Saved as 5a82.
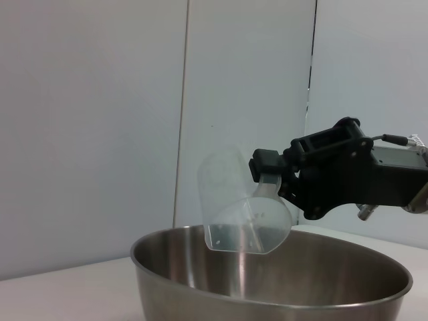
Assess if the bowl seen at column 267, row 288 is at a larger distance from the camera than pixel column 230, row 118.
no
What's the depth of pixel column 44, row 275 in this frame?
Approximately 505 mm.
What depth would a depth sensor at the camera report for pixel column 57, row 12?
That's 497 mm.
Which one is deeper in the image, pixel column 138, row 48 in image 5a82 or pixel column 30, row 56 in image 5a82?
I'd go with pixel column 138, row 48 in image 5a82.
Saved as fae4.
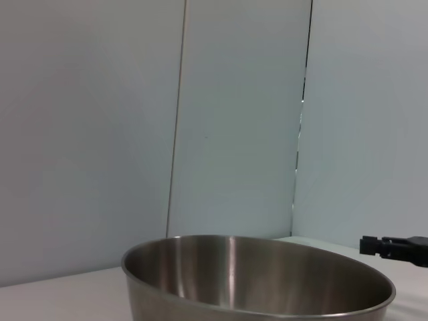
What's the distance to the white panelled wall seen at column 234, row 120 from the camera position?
Its depth is about 779 mm.
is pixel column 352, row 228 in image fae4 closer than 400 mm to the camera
no
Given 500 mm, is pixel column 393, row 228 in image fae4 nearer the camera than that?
no
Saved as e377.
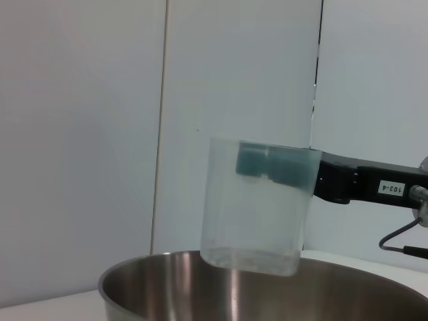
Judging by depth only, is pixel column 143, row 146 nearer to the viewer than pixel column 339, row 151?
yes
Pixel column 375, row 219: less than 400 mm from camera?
no
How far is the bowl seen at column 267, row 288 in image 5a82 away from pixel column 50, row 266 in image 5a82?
Just about 288 mm.
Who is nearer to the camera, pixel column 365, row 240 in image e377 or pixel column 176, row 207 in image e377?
Pixel column 176, row 207 in image e377.
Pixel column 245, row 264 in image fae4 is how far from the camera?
428 mm or so.
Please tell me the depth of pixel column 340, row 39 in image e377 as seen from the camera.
Roughly 929 mm.
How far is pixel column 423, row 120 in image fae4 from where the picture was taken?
I'd estimate 778 mm.
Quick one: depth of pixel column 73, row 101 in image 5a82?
It's roughly 524 mm from the lens.
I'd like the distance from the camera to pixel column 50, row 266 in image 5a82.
The depth is 526 mm.
